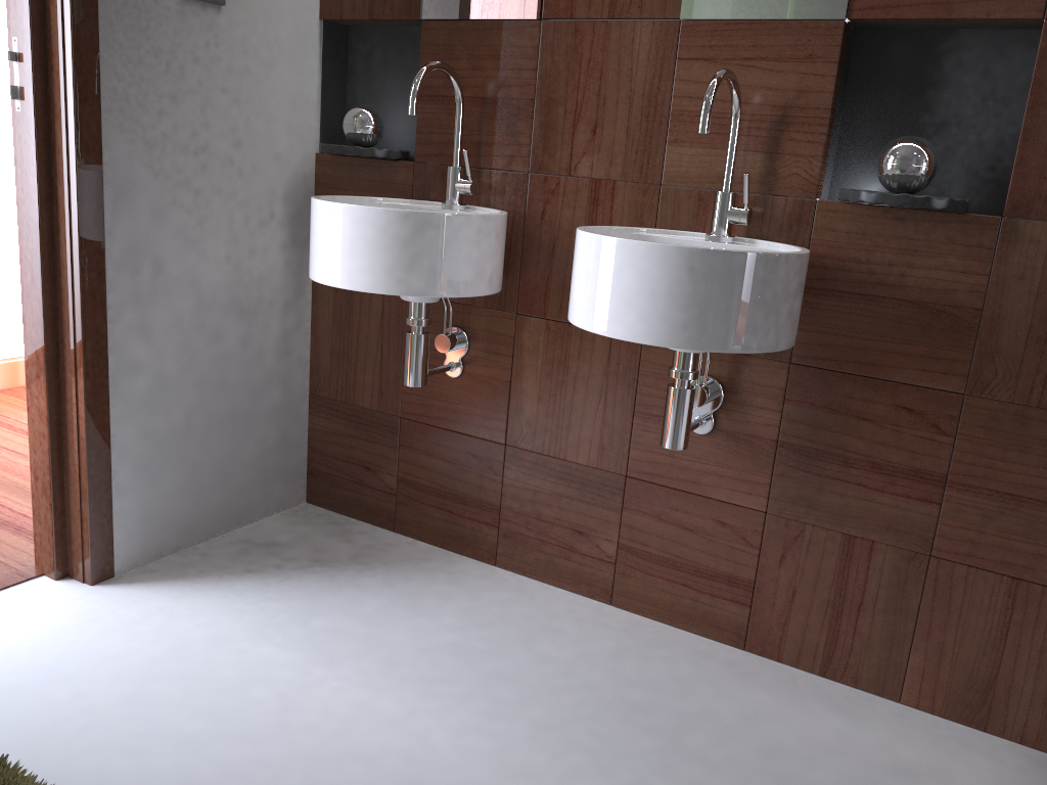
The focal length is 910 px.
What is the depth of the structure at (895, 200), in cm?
164.0
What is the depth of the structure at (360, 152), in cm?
223.3
